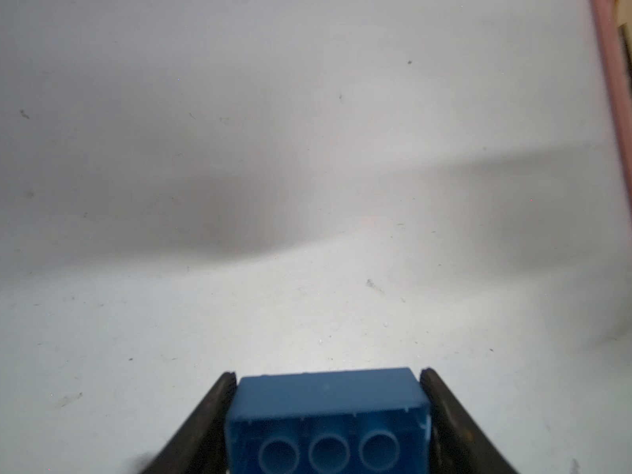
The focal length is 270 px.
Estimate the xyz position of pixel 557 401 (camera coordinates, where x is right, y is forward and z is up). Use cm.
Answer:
(23.6, 25.5, -15.0)

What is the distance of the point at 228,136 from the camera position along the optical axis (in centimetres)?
18.2

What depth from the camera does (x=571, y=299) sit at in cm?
26.6

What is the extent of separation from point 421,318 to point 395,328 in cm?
2.5

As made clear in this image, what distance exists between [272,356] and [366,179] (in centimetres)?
13.9

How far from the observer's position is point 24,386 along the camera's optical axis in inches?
5.81

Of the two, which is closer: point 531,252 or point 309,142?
point 309,142

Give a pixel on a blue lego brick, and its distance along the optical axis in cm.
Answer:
(326, 414), 7.0 cm

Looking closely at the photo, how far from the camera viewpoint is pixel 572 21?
0.947ft

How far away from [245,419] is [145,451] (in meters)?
0.143

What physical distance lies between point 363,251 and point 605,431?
0.326 metres

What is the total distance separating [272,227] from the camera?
0.613 ft

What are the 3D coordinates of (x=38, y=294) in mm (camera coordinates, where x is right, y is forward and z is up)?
(-152, 150, -29)

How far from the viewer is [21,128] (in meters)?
0.151

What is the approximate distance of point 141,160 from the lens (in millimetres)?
167

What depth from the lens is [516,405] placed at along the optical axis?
241 millimetres

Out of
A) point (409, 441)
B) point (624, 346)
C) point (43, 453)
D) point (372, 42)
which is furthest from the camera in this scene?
point (624, 346)

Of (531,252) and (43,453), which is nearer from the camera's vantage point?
(43,453)
